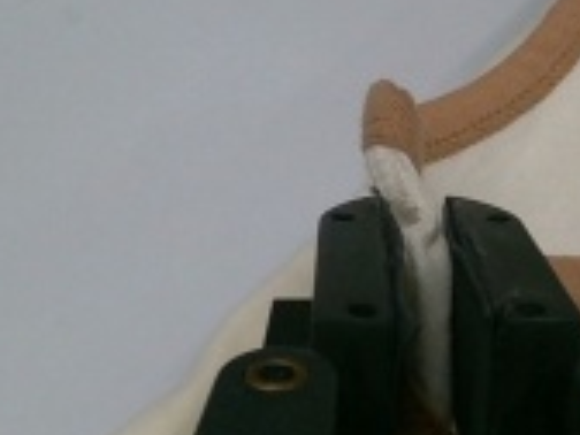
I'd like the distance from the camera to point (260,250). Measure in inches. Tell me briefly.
Roughly 7.7 inches.
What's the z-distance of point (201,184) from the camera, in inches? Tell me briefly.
Approximately 8.3 inches.
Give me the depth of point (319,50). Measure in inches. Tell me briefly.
I'd say 9.3 inches.
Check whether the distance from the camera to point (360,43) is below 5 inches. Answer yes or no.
no
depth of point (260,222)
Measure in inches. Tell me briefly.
Maybe 7.9 inches.
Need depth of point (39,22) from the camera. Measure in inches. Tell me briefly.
The camera is 10.2 inches from point (39,22).
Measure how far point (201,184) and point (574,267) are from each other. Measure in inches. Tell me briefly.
Straight line: 4.5 inches.
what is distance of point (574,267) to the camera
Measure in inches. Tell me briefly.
Close to 4.8 inches.
